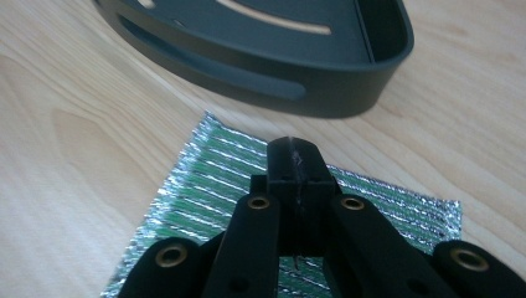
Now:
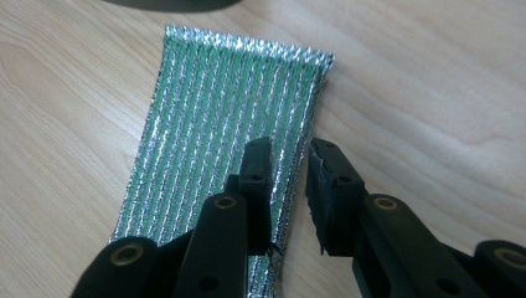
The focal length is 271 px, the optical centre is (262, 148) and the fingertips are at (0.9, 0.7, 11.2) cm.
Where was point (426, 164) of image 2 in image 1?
out of view
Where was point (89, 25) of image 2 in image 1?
[187, 111]
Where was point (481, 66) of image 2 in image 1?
out of view
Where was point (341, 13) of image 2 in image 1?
[462, 140]
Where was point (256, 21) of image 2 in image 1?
[380, 136]
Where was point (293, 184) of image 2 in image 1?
out of view
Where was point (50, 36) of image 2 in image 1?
[133, 115]
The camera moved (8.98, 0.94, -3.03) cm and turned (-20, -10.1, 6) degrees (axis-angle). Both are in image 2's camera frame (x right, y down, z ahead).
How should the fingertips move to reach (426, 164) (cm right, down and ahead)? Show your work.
Same point in image 1: out of view, so can't triangulate
Depth by eye ~ 13.4 cm
Right of the camera = (x - centre x) * depth / focal length = (426 - 262) * 13.4 / 271 = 8.1 cm
Down from the camera = (y - centre y) * depth / focal length = (164 - 148) * 13.4 / 271 = 0.8 cm
From the fingertips = (right, down, depth) - fingertips = (8.1, 0.8, 13.4) - (0.9, 0.7, 11.2) = (7.2, 0.1, 2.2) cm
Would closing now pinch that exact spot? no
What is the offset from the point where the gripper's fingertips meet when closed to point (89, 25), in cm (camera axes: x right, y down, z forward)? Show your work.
Same point in image 1: (187, 111)
Lens distortion: small
Without the rotation = (187, 111) rotated by (20, 10.1, -6) degrees = (223, 15)
Parallax in x = 223 - 89 = 134 px
Pixels from centre = 223 - 262 = -39 px
Depth = (focal length * move right - pixels from centre * move ahead) / parallax = (271 * 8.98 - (-39) * (-3.03)) / 134 = (2433.58 - 118.17) / 134 = 2315.41 / 134 = 17.3 cm
Right of the camera ~ -11.2 cm
Down from the camera ~ -7.9 cm
From the fingertips = (right, down, depth) - fingertips = (-11.2, -7.9, 17.3) - (0.9, 0.7, 11.2) = (-12.1, -8.6, 6.1) cm
Would closing now pinch that exact spot? no
